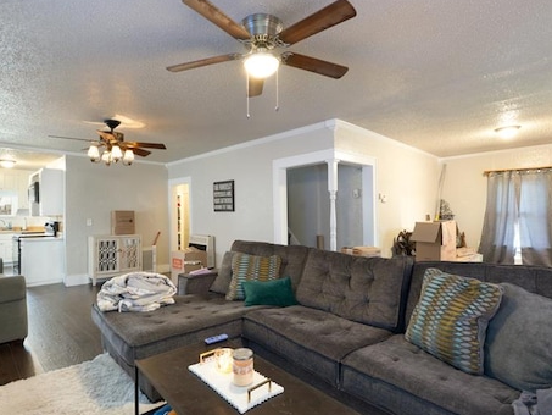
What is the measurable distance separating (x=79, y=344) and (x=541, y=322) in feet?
11.8

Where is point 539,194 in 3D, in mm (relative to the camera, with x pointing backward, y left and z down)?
(-5585, -4498, -211)

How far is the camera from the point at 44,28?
196 cm

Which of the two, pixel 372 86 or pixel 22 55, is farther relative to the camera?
pixel 372 86

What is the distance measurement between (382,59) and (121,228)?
5550mm

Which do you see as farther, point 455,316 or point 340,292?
point 340,292

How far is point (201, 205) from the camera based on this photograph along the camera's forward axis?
607 cm

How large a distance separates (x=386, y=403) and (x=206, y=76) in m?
2.64

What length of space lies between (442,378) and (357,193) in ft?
11.6

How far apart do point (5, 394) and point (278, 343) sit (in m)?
1.97

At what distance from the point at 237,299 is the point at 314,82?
2.15m

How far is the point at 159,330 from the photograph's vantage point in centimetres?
221

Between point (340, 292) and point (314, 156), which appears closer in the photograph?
point (340, 292)

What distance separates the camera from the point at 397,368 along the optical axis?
1.65 m

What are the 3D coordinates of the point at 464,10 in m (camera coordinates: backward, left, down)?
(-1.90, -1.09, -1.14)

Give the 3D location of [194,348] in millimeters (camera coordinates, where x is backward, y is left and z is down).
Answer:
(-1886, 498, 855)

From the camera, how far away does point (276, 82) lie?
288 centimetres

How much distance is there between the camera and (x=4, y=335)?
116 inches

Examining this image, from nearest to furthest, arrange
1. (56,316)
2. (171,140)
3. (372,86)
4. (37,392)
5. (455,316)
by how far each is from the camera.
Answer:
(455,316)
(37,392)
(372,86)
(56,316)
(171,140)

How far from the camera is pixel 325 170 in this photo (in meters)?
5.43

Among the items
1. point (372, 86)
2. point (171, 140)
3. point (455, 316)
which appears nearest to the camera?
point (455, 316)

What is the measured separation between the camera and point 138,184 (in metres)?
6.56

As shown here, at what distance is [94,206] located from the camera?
19.6 ft
